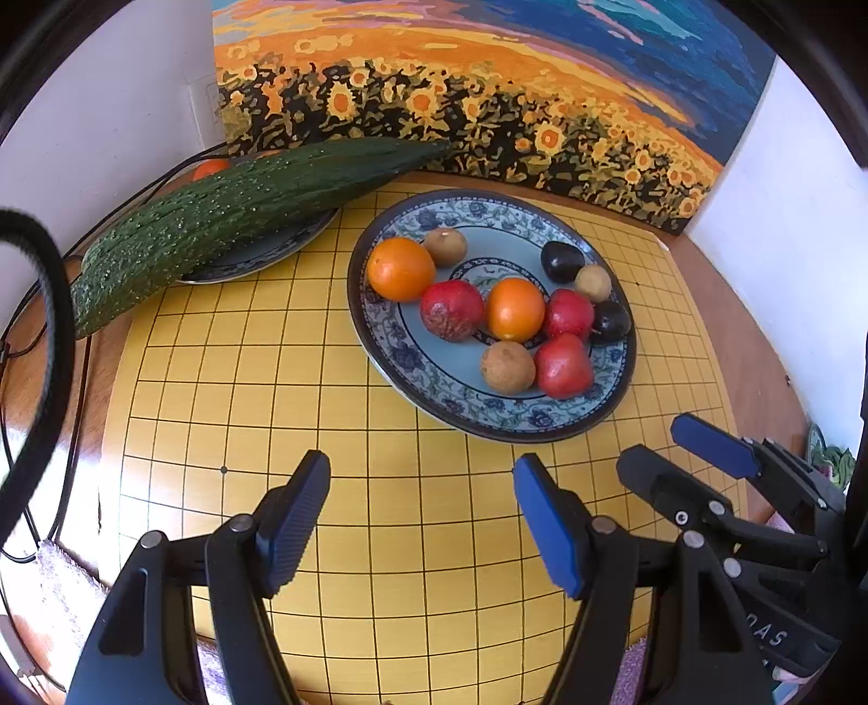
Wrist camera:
1. If the wrist rolled 180 degrees so the camera is upside down, would the long bumpy dark-green cucumber at [176, 234] show up to the left or right of the orange fruit at [402, 270]?
Right
2. If the image's left-right axis were reversed, which side of the long bumpy dark-green cucumber at [176, 234] would the orange fruit at [402, 270] be on: right or left?
Left
